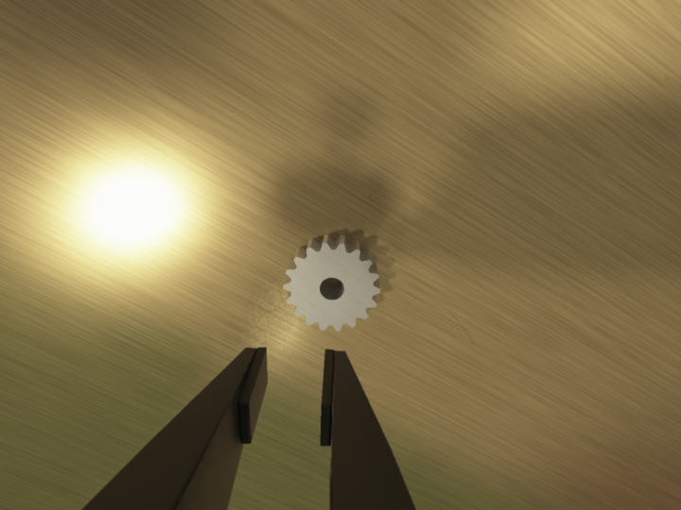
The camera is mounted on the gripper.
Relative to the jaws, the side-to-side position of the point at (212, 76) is 3.6 centimeters left.
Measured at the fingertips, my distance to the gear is 5.6 centimeters.
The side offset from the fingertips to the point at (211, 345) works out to 5.0 centimeters left.
